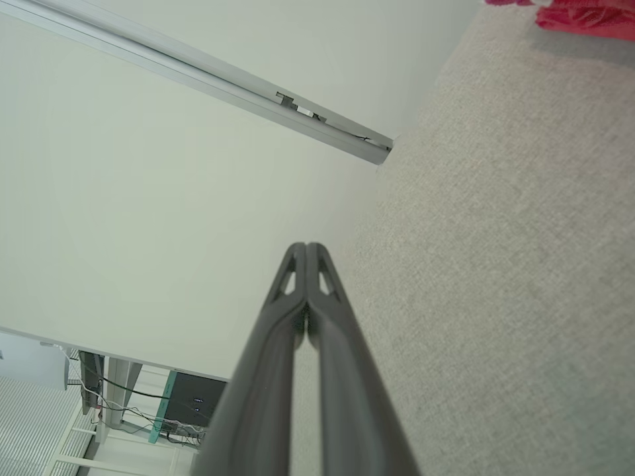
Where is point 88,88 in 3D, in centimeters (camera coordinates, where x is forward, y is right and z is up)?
(59.9, -44.2, 28.9)

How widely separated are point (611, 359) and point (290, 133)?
629 millimetres

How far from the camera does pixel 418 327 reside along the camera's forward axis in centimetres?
22.8

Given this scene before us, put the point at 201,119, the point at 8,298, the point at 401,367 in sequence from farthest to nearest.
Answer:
the point at 8,298, the point at 201,119, the point at 401,367

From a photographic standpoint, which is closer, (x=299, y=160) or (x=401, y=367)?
(x=401, y=367)

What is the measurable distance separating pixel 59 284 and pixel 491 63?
1.141 m

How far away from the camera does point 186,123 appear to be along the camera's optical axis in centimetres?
64.8

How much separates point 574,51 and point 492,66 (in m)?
0.076

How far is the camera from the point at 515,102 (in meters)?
0.211

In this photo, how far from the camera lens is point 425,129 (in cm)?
32.1

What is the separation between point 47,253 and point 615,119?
3.658 ft

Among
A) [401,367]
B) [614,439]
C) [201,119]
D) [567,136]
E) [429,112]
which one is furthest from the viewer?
[201,119]

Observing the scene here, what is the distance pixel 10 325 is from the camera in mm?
996

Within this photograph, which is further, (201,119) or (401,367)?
(201,119)

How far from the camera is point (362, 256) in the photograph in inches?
13.84

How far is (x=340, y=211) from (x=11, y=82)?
0.718m

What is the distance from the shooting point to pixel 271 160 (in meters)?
0.702

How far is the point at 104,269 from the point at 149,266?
0.129 m

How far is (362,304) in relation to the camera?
0.310 metres

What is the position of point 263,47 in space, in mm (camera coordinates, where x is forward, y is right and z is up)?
(572, -97, 343)

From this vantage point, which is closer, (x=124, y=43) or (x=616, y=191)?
(x=616, y=191)

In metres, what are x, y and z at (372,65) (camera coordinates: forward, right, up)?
(0.595, 0.101, 0.319)

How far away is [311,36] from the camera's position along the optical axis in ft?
1.848
